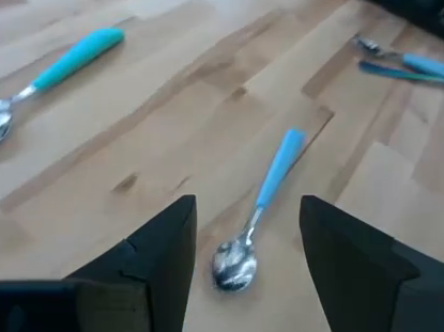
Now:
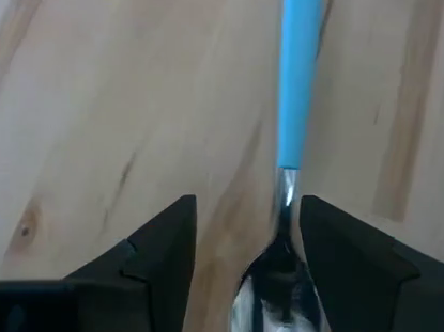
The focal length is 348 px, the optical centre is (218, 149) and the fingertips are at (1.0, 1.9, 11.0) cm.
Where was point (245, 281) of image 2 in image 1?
[221, 253]
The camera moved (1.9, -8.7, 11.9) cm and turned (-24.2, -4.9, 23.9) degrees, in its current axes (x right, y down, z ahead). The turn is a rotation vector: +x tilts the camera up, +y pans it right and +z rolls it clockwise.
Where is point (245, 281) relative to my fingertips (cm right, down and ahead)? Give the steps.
Match in image 1: (221, 253)
Lens distortion: small
Corrected for the turn = (221, 253) rotated by (24.2, 4.9, -23.9) degrees = (261, 91)
Shift in y = 91 − 281 = -190 px
Pixels from centre = 91 − 149 = -58 px
Depth = (focal length × move down − pixels from centre × move ahead) / shift = (348 × (-8.7) − (-58) × 11.9) / (-190) = (-3027.6 − (-690.2)) / (-190) = -2337.4 / (-190) = 12.3 cm
Right of the camera = (x − centre x) × depth / focal length = (245 − 218) × 12.3 / 348 = 1.0 cm
Down from the camera = (y − centre y) × depth / focal length = (281 − 149) × 12.3 / 348 = 4.7 cm
Offset = (right, down, depth) − fingertips = (1.0, 4.7, 12.3) − (1.0, 1.9, 11.0) = (0.0, 2.8, 1.3) cm
Between the fingers? no
